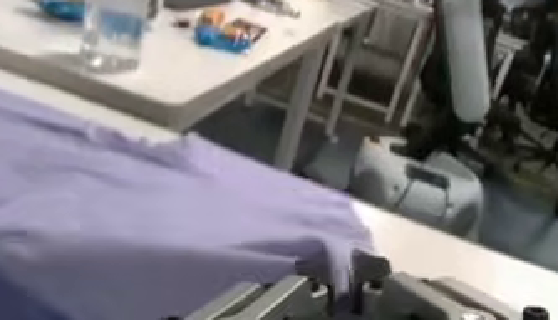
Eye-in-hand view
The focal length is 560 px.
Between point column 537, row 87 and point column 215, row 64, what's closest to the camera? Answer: point column 215, row 64
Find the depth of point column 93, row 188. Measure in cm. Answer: 44 centimetres
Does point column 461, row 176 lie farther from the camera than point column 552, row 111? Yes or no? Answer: no
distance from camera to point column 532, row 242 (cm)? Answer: 252 centimetres
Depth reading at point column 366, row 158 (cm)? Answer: 223 centimetres
